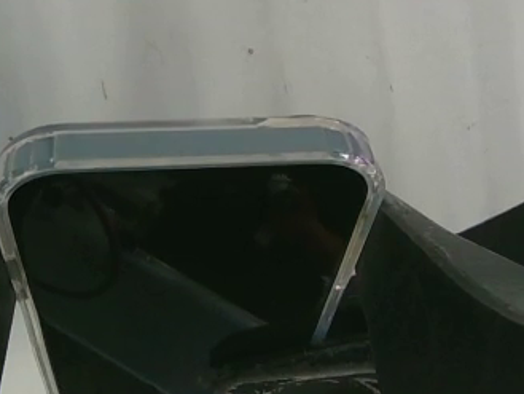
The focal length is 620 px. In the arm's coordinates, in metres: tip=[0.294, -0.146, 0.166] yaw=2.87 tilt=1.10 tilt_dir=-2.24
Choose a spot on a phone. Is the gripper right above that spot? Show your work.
Phone: pixel (155, 241)
Going straight down, the gripper lands at: (190, 184)
Offset right in the picture ≈ -0.018 m
Offset up in the picture ≈ -0.011 m
Picture right, in the arm's axes = (cos(yaw), sin(yaw)) = (cos(2.87), sin(2.87)) = (-0.963, 0.268)
Picture up, in the arm's axes = (-sin(yaw), cos(yaw)) = (-0.268, -0.963)
Move = offset right × picture right + offset up × picture up = -0.018 × (-0.963, 0.268) + (-0.011) × (-0.268, -0.963) = (0.020, 0.006) m
Target = tip + move = (0.294, -0.146) + (0.020, 0.006) = (0.314, -0.140) m
Distance to move = √(0.020² + 0.006²) = 0.021 m
Lined up (within 0.02 m)? 0.021 ≥ 0.02, so no
